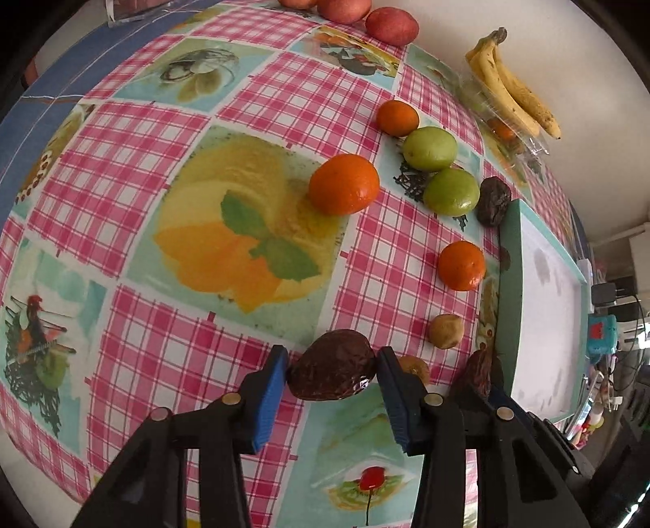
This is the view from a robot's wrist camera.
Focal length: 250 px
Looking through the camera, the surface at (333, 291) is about 14 centimetres away.
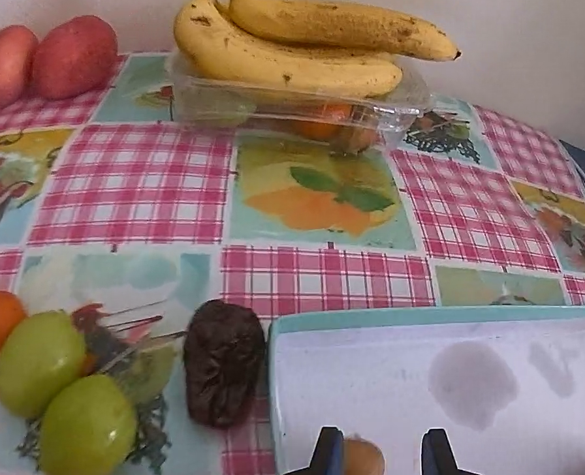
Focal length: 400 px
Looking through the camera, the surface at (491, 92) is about 41 centimetres away.
